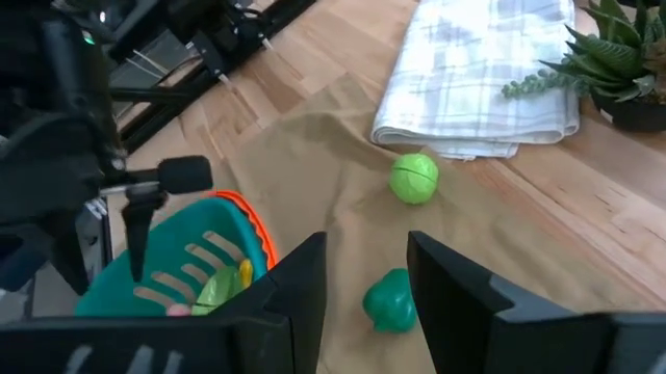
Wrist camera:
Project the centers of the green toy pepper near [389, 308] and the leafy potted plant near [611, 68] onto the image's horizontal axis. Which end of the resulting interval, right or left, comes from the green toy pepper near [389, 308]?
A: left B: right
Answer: A
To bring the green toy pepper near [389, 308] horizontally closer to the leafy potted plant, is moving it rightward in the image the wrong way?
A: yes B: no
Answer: B
